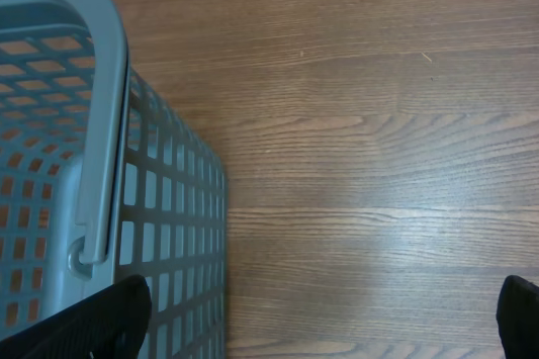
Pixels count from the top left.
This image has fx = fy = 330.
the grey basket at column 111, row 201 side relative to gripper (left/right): Left
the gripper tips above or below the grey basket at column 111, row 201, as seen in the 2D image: Below
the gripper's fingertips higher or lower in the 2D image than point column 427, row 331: Higher
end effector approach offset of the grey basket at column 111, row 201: 2.7 in
